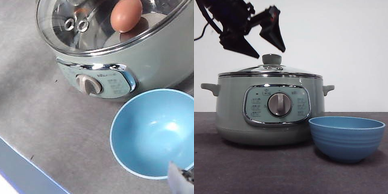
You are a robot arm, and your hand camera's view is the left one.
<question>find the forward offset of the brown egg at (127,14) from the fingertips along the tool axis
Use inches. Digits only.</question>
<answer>12.4</answer>
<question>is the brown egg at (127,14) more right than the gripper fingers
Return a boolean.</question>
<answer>true</answer>
